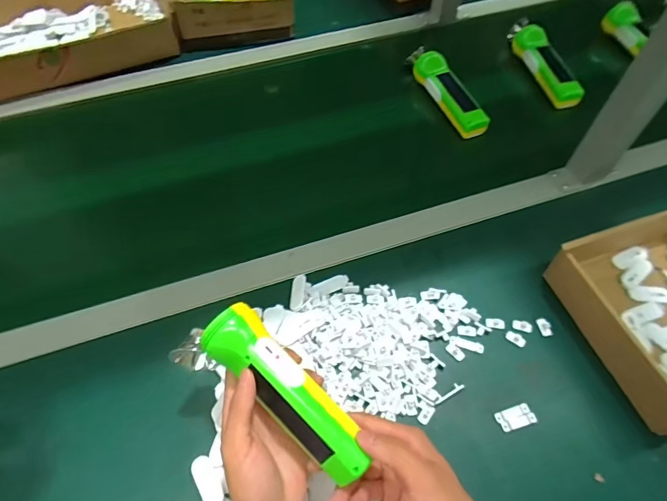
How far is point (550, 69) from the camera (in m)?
0.68
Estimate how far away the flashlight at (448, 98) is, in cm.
66.3
